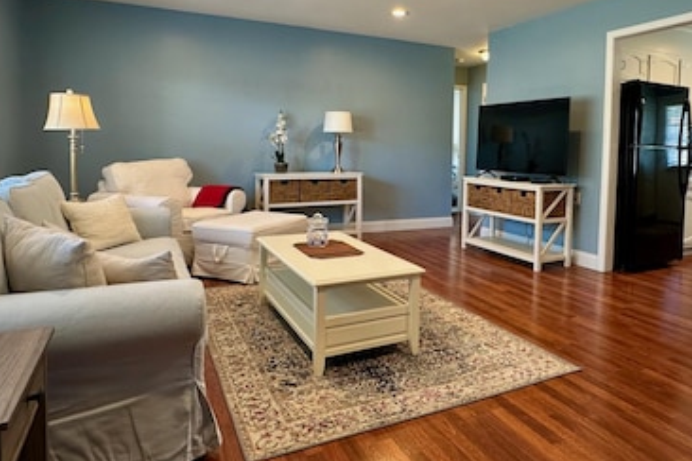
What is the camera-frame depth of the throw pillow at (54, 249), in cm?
153.8
